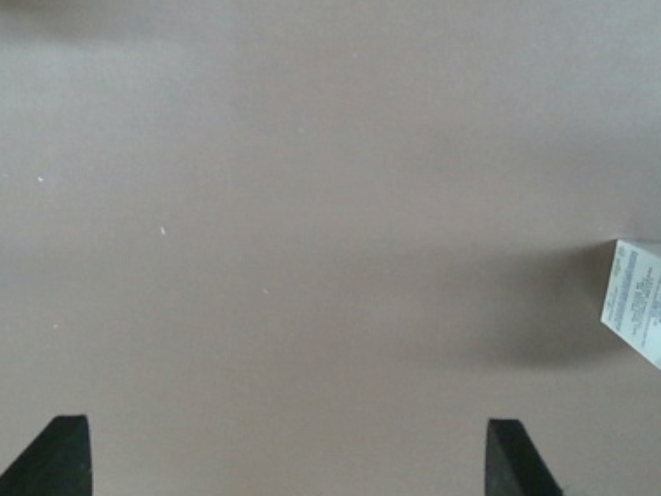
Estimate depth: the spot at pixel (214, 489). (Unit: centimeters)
58.5 cm
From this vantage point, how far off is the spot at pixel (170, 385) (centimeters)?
56.1 cm
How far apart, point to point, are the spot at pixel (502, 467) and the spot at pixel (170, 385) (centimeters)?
45.9 cm
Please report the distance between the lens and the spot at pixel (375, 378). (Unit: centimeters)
56.2 cm
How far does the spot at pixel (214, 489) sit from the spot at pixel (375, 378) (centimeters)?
16.9 cm
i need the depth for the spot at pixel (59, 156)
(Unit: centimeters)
51.5 cm
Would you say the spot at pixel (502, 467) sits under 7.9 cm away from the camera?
no
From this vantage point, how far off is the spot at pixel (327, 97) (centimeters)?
50.7 cm
